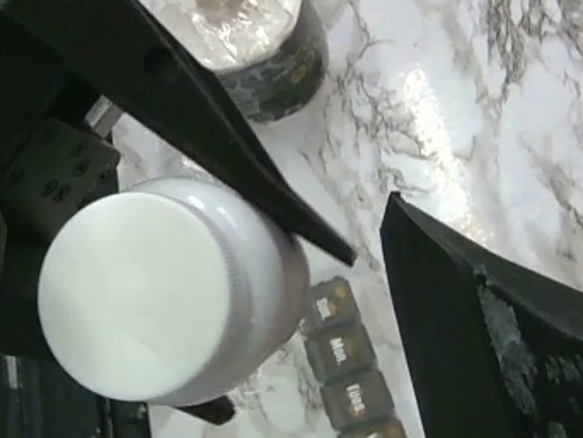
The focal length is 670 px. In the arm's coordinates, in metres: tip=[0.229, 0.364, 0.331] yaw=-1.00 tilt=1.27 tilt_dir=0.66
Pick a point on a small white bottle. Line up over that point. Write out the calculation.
Small white bottle: pixel (171, 287)
Where the gripper would land: (192, 218)
Gap right in the picture ≈ 0.003 m
Gap up in the picture ≈ -0.018 m
Picture right, in the arm's axes = (cos(yaw), sin(yaw)) = (cos(-1.00), sin(-1.00)) = (0.540, -0.841)
Picture up, in the arm's axes = (-sin(yaw), cos(yaw)) = (0.841, 0.540)
Move = gap right · picture right + gap up · picture up = 0.003 · (0.540, -0.841) + (-0.018) · (0.841, 0.540) = (-0.014, -0.012) m
Goal = tip + move = (0.229, 0.364) + (-0.014, -0.012) = (0.215, 0.352) m
Length of the move = √((-0.014)² + (-0.012)²) = 0.018 m
Lined up to begin with (within 0.02 m)? 0.018 < 0.02, so yes
